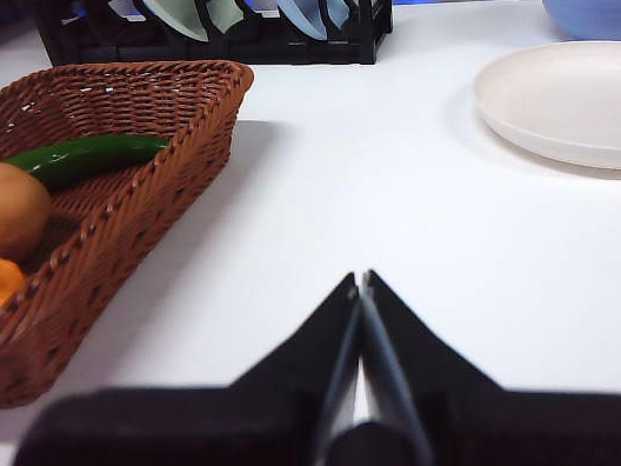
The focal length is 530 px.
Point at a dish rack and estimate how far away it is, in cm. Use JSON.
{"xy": [82, 31], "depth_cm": 67.0}
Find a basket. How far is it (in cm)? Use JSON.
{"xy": [111, 219], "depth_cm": 25.3}
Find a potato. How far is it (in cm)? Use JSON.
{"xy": [12, 199], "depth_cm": 28.0}
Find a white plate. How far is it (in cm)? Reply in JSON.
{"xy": [609, 105], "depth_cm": 43.5}
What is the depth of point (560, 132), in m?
0.407
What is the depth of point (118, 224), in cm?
25.7
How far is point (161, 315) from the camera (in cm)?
28.7
